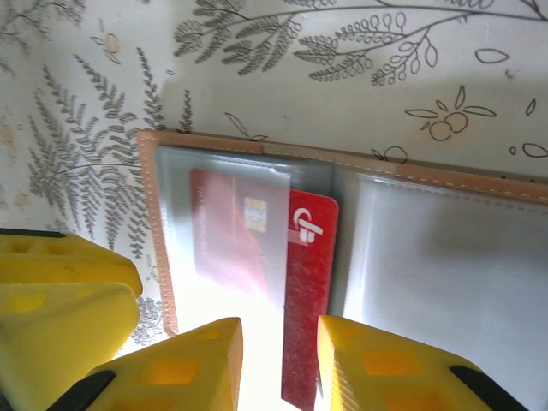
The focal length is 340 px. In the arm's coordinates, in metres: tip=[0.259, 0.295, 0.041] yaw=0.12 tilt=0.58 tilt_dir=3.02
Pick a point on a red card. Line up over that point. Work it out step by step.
Red card: pixel (308, 274)
Going straight down, the gripper lands at: (307, 303)
Error right in the picture ≈ 0.000 m
Error up in the picture ≈ 0.011 m
Picture right, in the arm's axes = (cos(yaw), sin(yaw)) = (cos(0.12), sin(0.12)) = (0.993, 0.120)
Picture up, in the arm's axes = (-sin(yaw), cos(yaw)) = (-0.120, 0.993)
Move = error right × picture right + error up × picture up = 0.000 × (0.993, 0.120) + 0.011 × (-0.120, 0.993) = (-0.001, 0.011) m
New position = tip + move = (0.259, 0.295) + (-0.001, 0.011) = (0.258, 0.306) m
Distance to move = √((-0.001)² + 0.011²) = 0.011 m
Lined up to begin with (within 0.02 m)? 0.011 < 0.02, so yes
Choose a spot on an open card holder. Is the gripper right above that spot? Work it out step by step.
Open card holder: pixel (445, 274)
Going straight down, the gripper lands at: (307, 303)
Error right in the picture ≈ 0.038 m
Error up in the picture ≈ 0.019 m
Picture right, in the arm's axes = (cos(yaw), sin(yaw)) = (cos(0.12), sin(0.12)) = (0.993, 0.120)
Picture up, in the arm's axes = (-sin(yaw), cos(yaw)) = (-0.120, 0.993)
Move = error right × picture right + error up × picture up = 0.038 × (0.993, 0.120) + 0.019 × (-0.120, 0.993) = (0.035, 0.023) m
New position = tip + move = (0.259, 0.295) + (0.035, 0.023) = (0.294, 0.318) m
Distance to move = √(0.035² + 0.023²) = 0.042 m
Lined up (within 0.02 m)? 0.042 ≥ 0.02, so no
